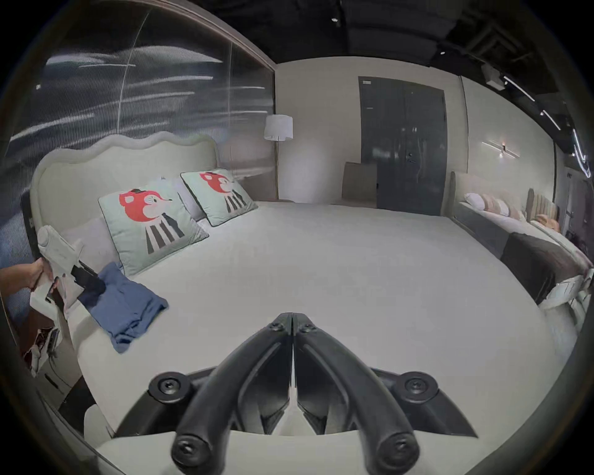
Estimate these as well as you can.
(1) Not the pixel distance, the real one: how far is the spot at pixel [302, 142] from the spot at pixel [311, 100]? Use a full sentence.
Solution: A straight line from the spot at pixel [302, 142] to the spot at pixel [311, 100] would be 2.4 ft long.
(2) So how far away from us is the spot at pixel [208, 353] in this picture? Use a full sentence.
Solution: In this image, the depth of the spot at pixel [208, 353] is roughly 0.8 ft.
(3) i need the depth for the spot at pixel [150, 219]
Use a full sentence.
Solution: Looking through the camera, the spot at pixel [150, 219] is about 1.8 ft away.
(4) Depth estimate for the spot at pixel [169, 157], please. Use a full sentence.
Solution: The distance between the lens and the spot at pixel [169, 157] is 3.1 ft.
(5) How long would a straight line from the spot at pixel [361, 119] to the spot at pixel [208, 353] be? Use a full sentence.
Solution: The distance from the spot at pixel [361, 119] to the spot at pixel [208, 353] is 9.8 ft.
